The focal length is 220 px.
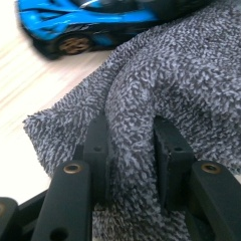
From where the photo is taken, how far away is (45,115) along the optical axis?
0.311 feet

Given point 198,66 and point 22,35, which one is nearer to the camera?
point 198,66

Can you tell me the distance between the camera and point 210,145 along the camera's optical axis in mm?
90

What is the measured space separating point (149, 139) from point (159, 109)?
0.016m

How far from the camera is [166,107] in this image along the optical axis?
3.60 inches

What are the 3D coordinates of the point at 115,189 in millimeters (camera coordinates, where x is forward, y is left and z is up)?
(78, 2, -25)

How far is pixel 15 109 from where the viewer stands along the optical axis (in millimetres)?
133

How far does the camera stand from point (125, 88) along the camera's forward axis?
88mm

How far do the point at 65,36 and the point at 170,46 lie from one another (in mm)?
65

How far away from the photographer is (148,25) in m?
0.136

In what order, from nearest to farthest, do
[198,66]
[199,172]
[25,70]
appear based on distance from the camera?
[199,172]
[198,66]
[25,70]

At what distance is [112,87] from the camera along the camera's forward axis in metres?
0.098

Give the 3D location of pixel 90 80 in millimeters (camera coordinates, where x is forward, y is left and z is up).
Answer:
(111, 16, 20)

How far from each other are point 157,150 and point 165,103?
0.071ft

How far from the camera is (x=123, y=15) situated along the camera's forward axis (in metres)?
0.131

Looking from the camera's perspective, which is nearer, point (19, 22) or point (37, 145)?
point (37, 145)

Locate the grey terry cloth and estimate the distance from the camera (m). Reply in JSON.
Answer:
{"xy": [217, 90], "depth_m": 0.085}

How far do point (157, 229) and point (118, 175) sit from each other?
0.023 meters
